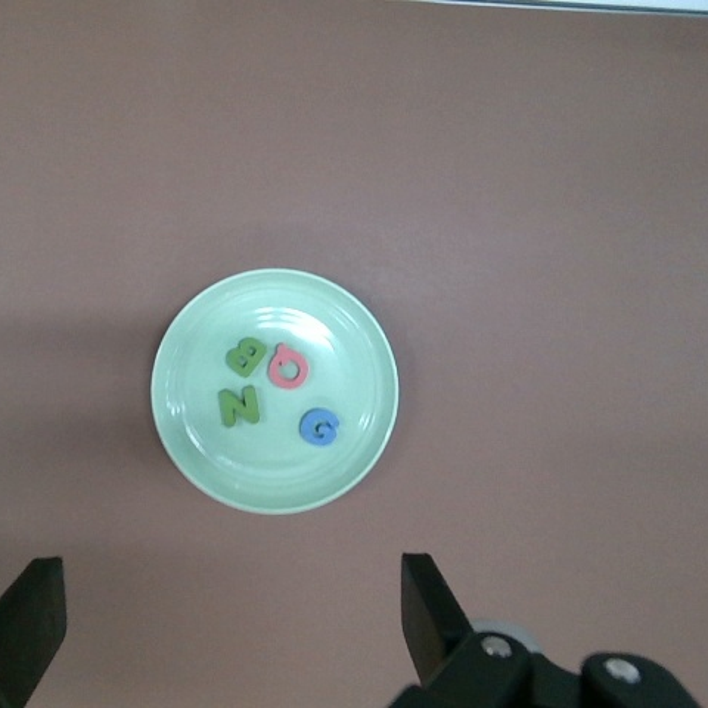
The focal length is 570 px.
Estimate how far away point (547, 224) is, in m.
0.469
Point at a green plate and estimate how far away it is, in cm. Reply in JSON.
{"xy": [235, 434], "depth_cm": 48.0}
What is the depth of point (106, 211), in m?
0.471
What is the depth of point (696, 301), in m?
0.473
